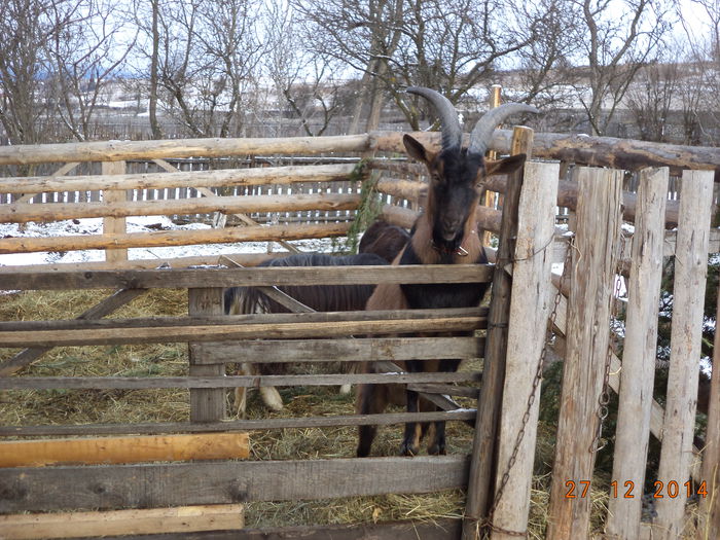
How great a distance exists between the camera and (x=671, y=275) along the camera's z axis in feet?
14.2

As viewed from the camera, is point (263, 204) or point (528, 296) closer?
point (528, 296)

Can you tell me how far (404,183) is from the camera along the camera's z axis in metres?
7.90

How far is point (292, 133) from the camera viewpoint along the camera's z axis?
19.1m

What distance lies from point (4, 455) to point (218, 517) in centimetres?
94

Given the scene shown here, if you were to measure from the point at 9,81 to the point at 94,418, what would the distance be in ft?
25.5

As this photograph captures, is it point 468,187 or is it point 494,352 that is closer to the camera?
point 494,352

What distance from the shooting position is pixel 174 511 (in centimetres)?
319

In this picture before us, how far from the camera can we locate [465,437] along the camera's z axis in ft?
16.4

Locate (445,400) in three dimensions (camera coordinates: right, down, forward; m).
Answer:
(0.41, 0.63, 3.47)

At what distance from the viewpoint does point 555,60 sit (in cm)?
1430

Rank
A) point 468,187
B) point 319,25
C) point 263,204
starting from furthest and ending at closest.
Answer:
point 319,25
point 263,204
point 468,187

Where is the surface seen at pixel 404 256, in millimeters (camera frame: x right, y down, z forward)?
(273, -82, 4422)

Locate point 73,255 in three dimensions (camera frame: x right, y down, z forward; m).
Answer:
(-4.22, -0.21, 10.66)

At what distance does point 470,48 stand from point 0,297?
9.46 metres

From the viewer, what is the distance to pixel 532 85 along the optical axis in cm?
1475

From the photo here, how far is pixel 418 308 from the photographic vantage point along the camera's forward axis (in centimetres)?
406

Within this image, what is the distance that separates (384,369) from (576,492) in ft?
3.69

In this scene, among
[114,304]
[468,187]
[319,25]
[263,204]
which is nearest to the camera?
[114,304]

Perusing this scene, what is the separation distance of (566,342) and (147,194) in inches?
549

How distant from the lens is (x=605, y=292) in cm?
328

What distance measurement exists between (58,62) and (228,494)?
11.2 metres

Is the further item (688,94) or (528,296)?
(688,94)
